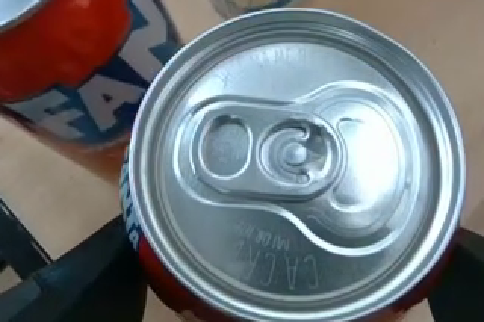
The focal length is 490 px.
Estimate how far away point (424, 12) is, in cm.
23.0
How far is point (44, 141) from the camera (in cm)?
15.8
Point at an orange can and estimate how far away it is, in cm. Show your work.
Position in the image: (294, 177)
Opposite edges: (130, 141), (457, 223)
Size in pixels = √((457 − 130)² + (223 − 141)²) = 337 px
True size ≈ 5.7 cm
Distance = focal length × true size ÷ size in pixels = 490 × 5.7 ÷ 337 = 8.3 cm
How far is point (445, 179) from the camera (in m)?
0.083
